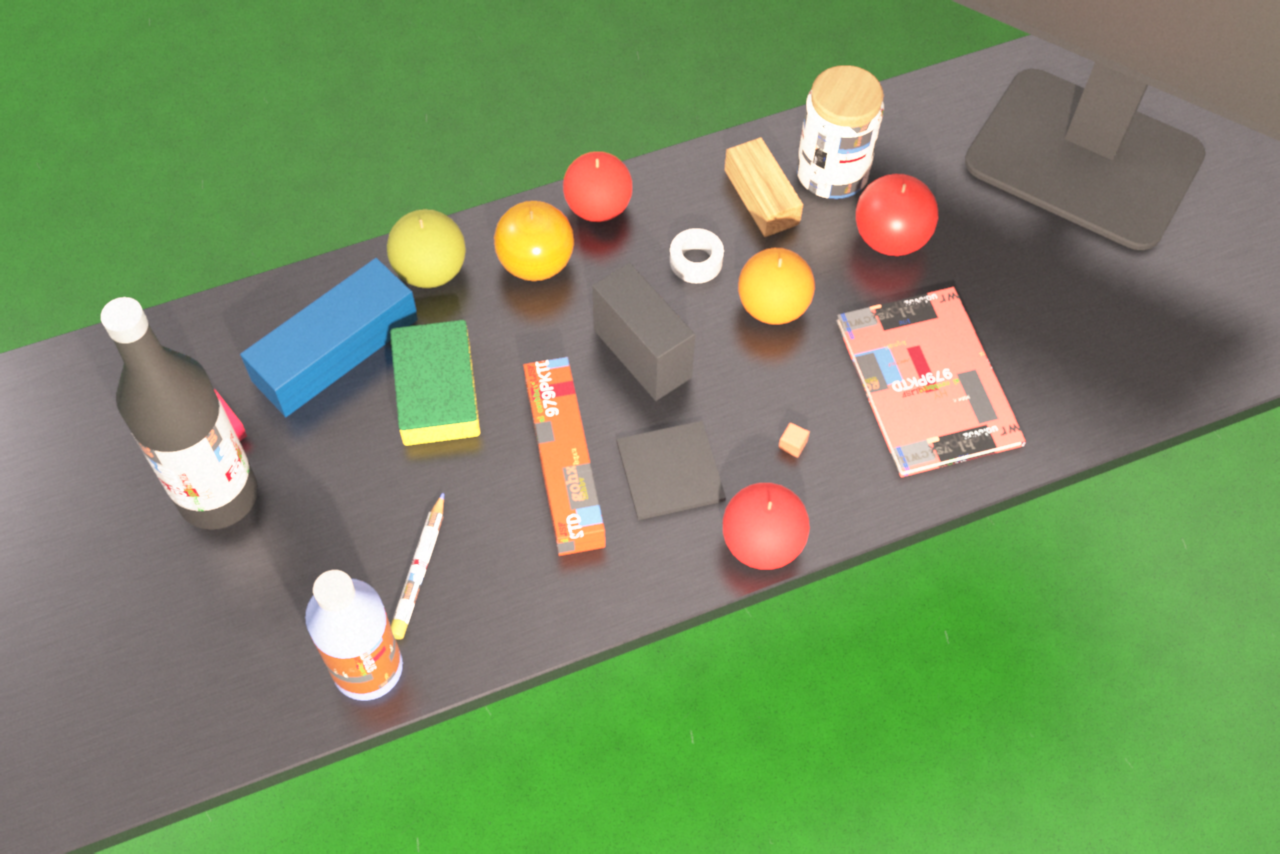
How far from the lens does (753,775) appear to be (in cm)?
197.1

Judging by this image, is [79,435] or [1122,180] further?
[1122,180]

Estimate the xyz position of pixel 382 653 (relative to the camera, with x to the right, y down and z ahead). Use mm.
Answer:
(-213, 187, 1231)

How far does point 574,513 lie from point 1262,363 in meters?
0.699

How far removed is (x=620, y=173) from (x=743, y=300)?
18.4 centimetres

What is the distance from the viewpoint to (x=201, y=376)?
1.222 meters

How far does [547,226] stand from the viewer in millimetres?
1453

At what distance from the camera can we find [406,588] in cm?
132.9

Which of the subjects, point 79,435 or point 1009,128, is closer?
point 79,435

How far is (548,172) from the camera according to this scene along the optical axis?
8.067 feet

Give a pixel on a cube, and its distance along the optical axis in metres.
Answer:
[793,439], 1.397 metres

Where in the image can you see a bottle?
(353, 636)

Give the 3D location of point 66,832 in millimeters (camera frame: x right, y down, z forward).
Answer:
(-475, 336, 1234)

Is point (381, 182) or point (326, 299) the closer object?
point (326, 299)

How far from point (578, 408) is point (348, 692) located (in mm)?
332

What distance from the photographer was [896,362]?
4.764 feet

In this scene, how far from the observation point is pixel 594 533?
1.333m

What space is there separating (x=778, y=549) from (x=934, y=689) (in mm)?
819

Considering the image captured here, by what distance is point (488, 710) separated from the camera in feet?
6.598
